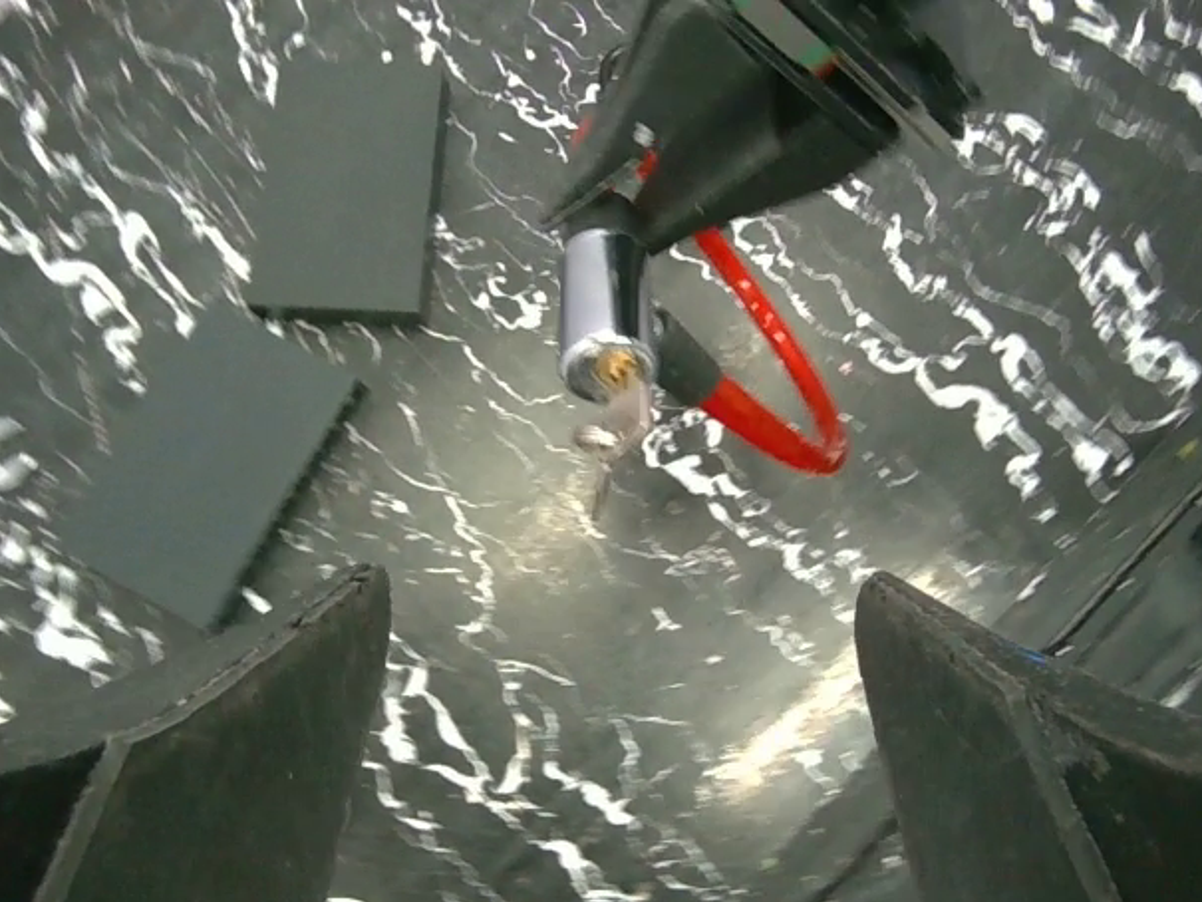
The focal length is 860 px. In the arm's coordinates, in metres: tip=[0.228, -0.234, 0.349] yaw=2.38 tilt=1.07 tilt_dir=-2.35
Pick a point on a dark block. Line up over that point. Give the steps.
Dark block: pixel (352, 140)
Going straight down, the gripper lands at: (607, 630)
Gap right in the image ~ -0.151 m
Gap up in the image ~ 0.284 m
Image right, in the arm's axes = (cos(yaw), sin(yaw)) = (cos(2.38), sin(2.38)) = (-0.724, 0.690)
Image up, in the arm's axes = (-sin(yaw), cos(yaw)) = (-0.690, -0.724)
Move = gap right * image right + gap up * image up = -0.151 * (-0.724, 0.690) + 0.284 * (-0.690, -0.724) = (-0.087, -0.310) m
Goal = tip + move = (0.228, -0.234) + (-0.087, -0.310) = (0.141, -0.544) m
Distance to move = sqrt((-0.087)**2 + (-0.310)**2) = 0.322 m
Lined up before the move (within 0.02 m)? 0.322 >= 0.02, so no
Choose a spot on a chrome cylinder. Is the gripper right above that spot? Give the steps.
Chrome cylinder: pixel (608, 332)
Going straight down, the gripper lands at: (607, 630)
Gap right in the image ~ -0.001 m
Gap up in the image ~ 0.062 m
Image right, in the arm's axes = (cos(yaw), sin(yaw)) = (cos(2.38), sin(2.38)) = (-0.724, 0.690)
Image up, in the arm's axes = (-sin(yaw), cos(yaw)) = (-0.690, -0.724)
Move = gap right * image right + gap up * image up = -0.001 * (-0.724, 0.690) + 0.062 * (-0.690, -0.724) = (-0.042, -0.046) m
Goal = tip + move = (0.228, -0.234) + (-0.042, -0.046) = (0.186, -0.280) m
Distance to move = sqrt((-0.042)**2 + (-0.046)**2) = 0.062 m
Lined up (within 0.02 m)? 0.062 >= 0.02, so no
